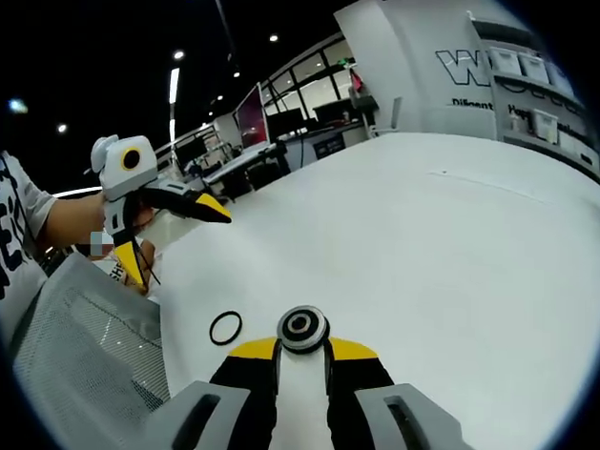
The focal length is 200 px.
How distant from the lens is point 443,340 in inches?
4.20

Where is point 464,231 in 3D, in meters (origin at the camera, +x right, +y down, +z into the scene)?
(0.210, 0.004, 0.195)

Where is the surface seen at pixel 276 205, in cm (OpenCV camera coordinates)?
(-5.5, -4.6, 46.6)

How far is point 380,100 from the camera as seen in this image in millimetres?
1966

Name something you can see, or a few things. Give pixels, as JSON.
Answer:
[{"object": "mesh chair", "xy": [91, 348]}]

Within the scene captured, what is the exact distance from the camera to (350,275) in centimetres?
20.7

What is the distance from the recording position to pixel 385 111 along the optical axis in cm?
198.0

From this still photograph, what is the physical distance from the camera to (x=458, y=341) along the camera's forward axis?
0.325 feet

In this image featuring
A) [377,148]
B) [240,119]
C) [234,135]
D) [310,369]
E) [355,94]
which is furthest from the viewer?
[234,135]

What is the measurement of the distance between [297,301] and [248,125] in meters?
0.786

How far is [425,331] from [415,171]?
39.1 cm

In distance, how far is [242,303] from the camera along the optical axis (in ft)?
0.715

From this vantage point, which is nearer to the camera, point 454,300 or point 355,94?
point 454,300

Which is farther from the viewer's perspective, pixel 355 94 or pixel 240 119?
pixel 355 94

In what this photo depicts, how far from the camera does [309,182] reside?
541 mm

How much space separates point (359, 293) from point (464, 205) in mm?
230

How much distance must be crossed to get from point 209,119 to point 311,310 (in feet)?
18.843

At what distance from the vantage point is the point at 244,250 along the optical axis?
327mm
